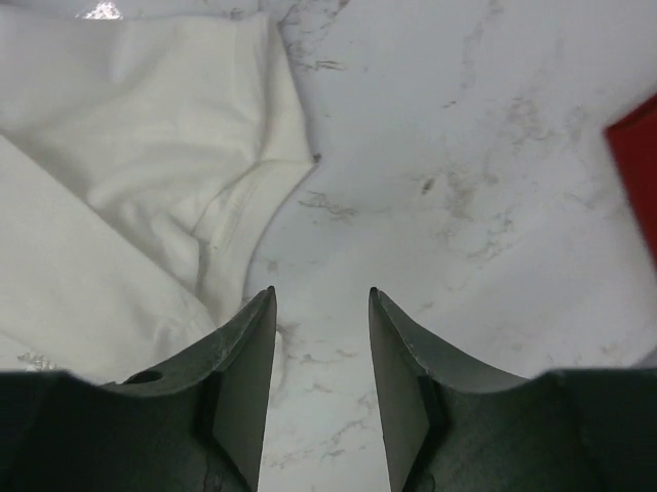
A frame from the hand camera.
(1) left or right for the cloth at pixel [123, 154]
a) left b) right
Solution: a
(2) Give the along-axis distance from the fingertip plane to the cloth at pixel [123, 154].
a) 0.195 meters b) 0.113 meters c) 0.337 meters
Solution: b
